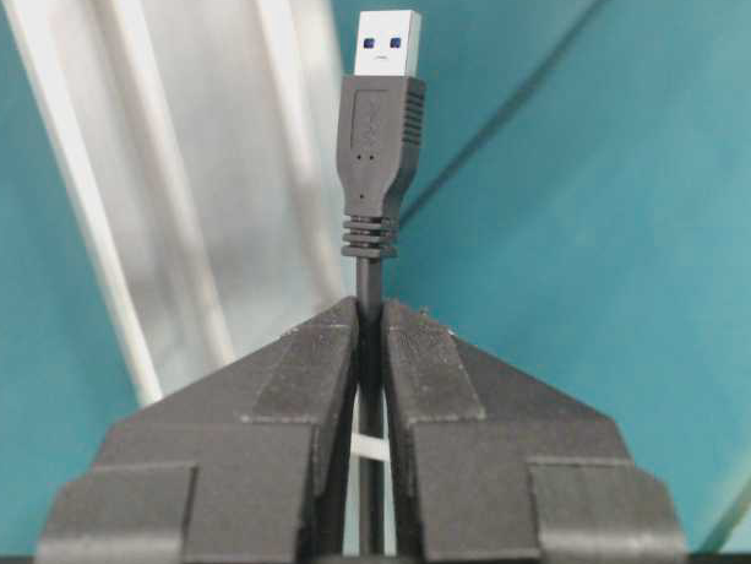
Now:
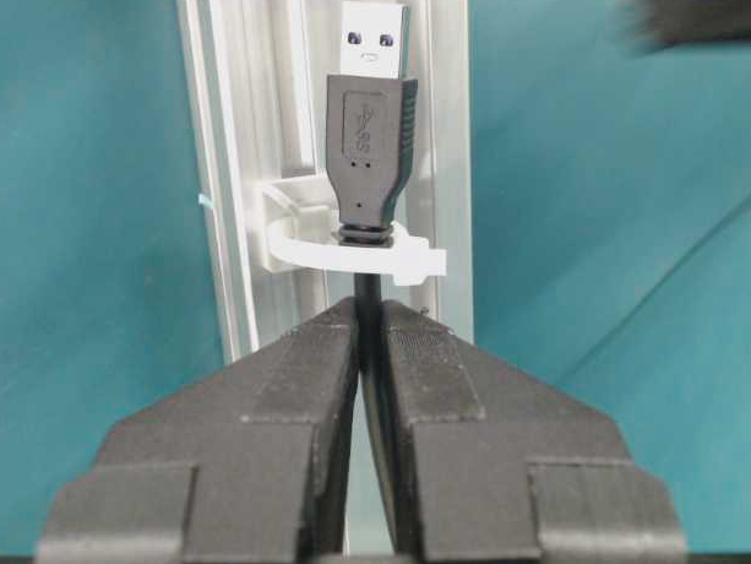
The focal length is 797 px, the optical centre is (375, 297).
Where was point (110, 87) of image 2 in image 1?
out of view
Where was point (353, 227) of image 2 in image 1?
moved
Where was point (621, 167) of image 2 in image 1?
out of view
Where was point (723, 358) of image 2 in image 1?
[663, 122]
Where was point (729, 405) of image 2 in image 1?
[676, 178]
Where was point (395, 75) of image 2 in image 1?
moved
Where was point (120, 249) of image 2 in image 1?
out of view
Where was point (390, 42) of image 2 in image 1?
moved
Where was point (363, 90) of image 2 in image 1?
moved
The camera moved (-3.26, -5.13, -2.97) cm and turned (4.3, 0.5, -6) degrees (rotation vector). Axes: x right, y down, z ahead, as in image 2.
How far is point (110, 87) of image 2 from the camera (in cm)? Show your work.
Same point in image 1: out of view, so can't triangulate
Estimated depth ≈ 17.7 cm
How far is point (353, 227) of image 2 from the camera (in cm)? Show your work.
Same point in image 1: it moved, so can't triangulate
Estimated depth ≈ 15.5 cm
